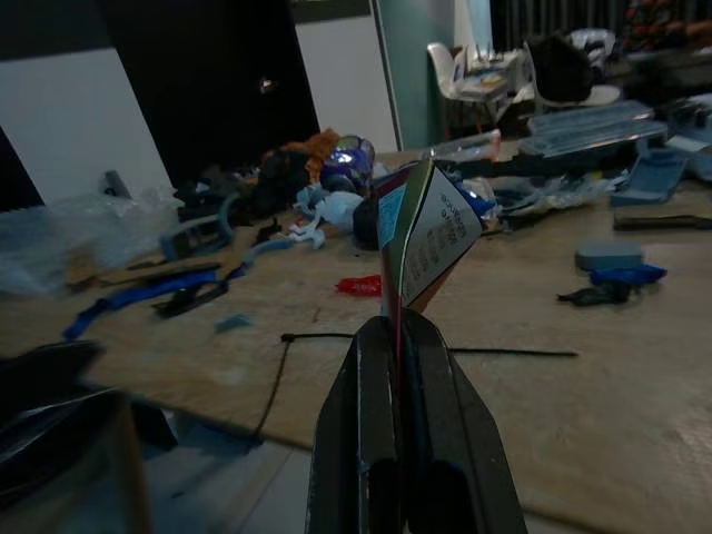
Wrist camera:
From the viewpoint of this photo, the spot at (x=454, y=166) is 52.3 cm away.
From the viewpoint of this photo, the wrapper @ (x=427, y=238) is 11.9 cm away.
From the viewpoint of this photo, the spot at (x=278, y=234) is 56.9 cm away.
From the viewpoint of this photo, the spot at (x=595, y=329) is 28.9 cm away.
